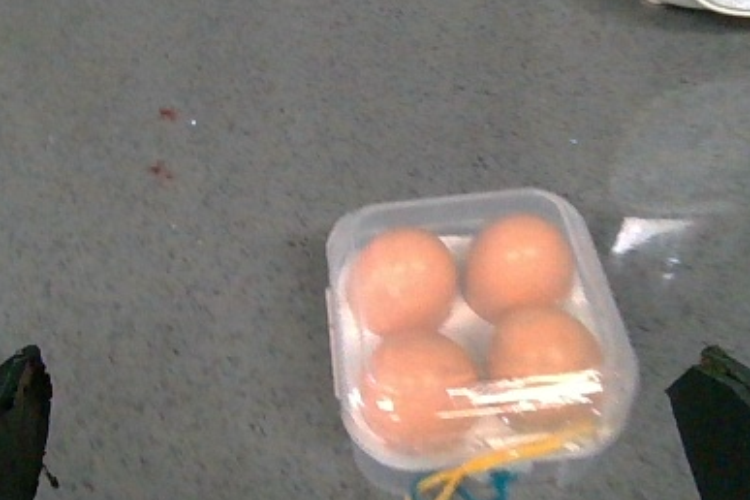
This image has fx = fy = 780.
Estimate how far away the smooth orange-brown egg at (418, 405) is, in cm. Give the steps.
Physical span ≈ 3.9 cm
Opposite edges: (418, 332), (418, 450)
Span in the image = 450 - 332 = 118 px
Depth = focal length * physical span / span in the image = 780 * 3.9 / 118 = 25.8 cm
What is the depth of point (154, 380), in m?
0.326
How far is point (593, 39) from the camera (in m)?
0.455
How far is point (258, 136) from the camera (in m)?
0.421
